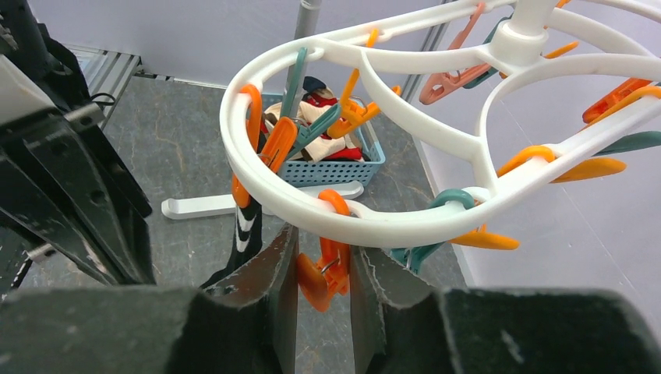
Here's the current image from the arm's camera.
For this image, determine the depth of the spot at <84, 123>.

approximately 19.7 cm

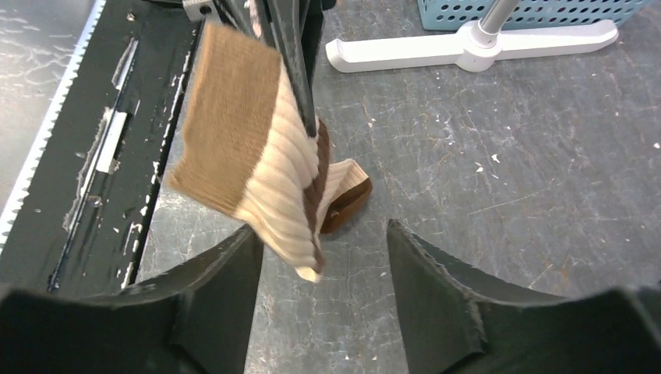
For this image, determine the depth of the spot at <282, 52>.

approximately 12.7 cm

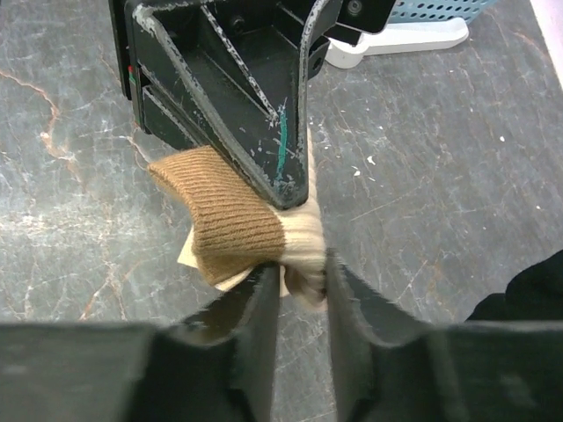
For this image, determine the depth of the spot at <522, 155>.

approximately 47.4 cm

